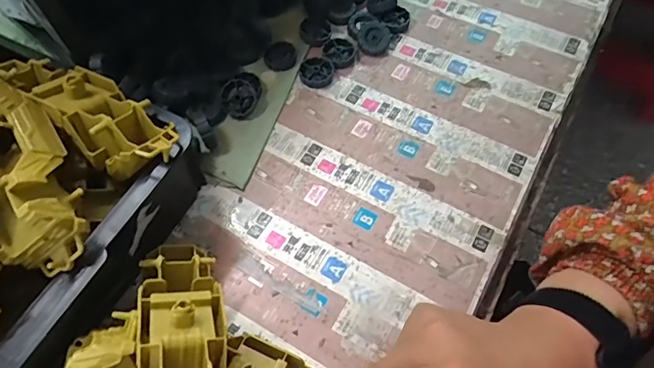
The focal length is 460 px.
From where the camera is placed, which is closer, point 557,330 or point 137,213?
point 557,330

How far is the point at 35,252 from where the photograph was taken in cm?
30.9

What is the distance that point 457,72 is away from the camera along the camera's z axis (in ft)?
1.709

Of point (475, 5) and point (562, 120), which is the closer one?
point (562, 120)

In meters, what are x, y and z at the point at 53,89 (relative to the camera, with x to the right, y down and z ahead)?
(-0.213, -0.073, 0.361)

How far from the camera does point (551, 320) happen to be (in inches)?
11.22

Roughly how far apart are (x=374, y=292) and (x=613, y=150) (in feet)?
3.444

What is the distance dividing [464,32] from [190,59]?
32.0 centimetres

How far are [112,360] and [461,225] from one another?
1.017 ft

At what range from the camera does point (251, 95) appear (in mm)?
504

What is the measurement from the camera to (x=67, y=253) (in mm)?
314

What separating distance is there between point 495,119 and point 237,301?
1.060 ft

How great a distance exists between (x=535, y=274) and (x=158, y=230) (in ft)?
1.042

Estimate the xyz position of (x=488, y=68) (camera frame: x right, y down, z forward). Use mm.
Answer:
(181, -130, 521)

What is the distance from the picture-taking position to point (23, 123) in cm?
32.7

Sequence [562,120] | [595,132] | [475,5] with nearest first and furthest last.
[562,120] → [475,5] → [595,132]

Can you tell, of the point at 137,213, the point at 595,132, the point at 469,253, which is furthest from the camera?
the point at 595,132

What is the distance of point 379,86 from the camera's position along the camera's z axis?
52.3 cm

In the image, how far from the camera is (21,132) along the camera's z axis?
1.056 ft

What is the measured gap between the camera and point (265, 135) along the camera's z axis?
1.637 feet

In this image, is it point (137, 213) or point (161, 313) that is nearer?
point (161, 313)

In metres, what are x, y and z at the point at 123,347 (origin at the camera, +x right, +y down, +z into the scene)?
(-0.131, 0.105, 0.299)

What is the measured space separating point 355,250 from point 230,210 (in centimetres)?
12.9
